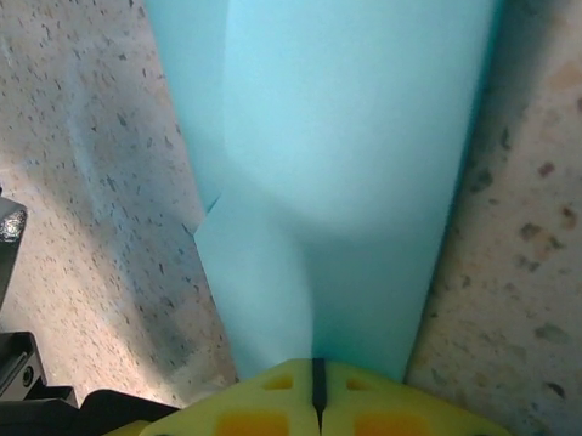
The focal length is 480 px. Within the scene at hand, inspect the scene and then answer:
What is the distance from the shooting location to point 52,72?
5.65 inches

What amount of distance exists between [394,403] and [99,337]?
0.594 feet

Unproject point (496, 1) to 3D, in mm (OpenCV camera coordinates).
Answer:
(21, -22, 47)

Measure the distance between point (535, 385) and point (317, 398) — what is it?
0.101 feet

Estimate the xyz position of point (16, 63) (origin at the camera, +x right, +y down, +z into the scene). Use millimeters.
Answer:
(-94, -53, 166)

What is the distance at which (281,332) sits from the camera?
9.8 cm

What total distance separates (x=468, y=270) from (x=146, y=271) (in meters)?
0.109

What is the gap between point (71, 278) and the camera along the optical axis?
217mm

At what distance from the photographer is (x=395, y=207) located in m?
0.065

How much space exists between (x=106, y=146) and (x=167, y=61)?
1.95 inches

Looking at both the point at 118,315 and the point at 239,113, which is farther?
the point at 118,315

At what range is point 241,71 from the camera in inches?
3.01

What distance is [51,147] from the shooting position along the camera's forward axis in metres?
0.170

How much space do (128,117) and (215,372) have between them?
0.073m

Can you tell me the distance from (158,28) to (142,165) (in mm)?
40

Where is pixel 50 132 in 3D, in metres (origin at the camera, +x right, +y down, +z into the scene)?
(-0.082, -0.029, 0.166)

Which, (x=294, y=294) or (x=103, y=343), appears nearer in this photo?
(x=294, y=294)

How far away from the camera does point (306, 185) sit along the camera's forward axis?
0.075m

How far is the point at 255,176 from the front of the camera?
0.084m

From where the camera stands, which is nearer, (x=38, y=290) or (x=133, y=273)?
(x=133, y=273)

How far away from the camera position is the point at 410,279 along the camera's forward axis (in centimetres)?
6.9

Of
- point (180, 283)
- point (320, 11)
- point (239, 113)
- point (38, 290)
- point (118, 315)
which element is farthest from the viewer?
point (38, 290)

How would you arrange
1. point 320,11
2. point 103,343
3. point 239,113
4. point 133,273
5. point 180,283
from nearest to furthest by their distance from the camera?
1. point 320,11
2. point 239,113
3. point 180,283
4. point 133,273
5. point 103,343
